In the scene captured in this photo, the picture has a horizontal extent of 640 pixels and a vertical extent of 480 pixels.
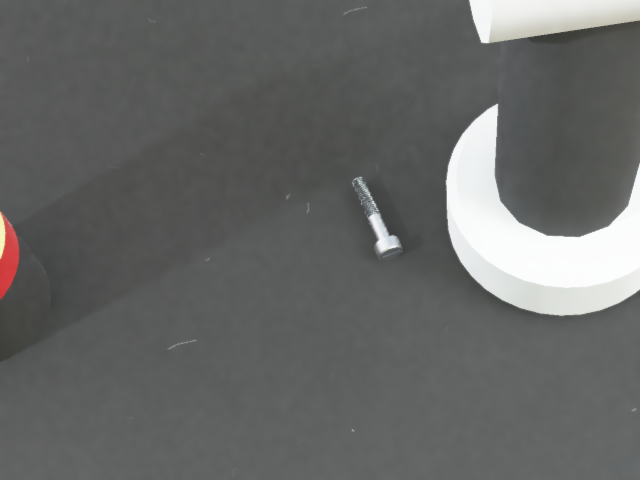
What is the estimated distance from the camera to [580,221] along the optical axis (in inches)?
16.44

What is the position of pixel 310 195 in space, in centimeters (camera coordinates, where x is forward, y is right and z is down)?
(49.3, -0.4, -2.0)

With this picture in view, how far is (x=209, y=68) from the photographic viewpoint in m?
0.534

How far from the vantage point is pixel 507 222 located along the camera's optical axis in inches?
17.15

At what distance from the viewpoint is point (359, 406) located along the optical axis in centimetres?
44.3

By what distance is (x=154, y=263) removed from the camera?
48.6 cm

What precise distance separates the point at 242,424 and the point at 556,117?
0.598ft

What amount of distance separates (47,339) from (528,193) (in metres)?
0.218

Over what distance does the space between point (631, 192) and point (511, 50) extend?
102 mm

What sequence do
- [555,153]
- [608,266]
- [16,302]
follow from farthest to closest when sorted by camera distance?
[16,302] > [608,266] > [555,153]

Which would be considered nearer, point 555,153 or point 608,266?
point 555,153

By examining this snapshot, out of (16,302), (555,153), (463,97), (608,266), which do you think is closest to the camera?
(555,153)

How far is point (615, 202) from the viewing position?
1.358ft

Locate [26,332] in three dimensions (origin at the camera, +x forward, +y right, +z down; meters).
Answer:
(0.469, -0.127, 0.040)

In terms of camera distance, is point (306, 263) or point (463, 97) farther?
point (463, 97)

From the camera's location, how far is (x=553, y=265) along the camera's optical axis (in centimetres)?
42.4

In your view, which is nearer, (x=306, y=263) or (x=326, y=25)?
(x=306, y=263)

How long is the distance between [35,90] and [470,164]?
0.228 m

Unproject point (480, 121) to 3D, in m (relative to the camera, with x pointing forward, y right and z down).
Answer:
(0.460, 0.068, -0.050)

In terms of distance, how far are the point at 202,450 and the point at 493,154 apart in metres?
0.172

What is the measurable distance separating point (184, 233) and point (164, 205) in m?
0.019

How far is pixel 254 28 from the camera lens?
0.543 meters

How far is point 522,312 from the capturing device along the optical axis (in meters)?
0.454
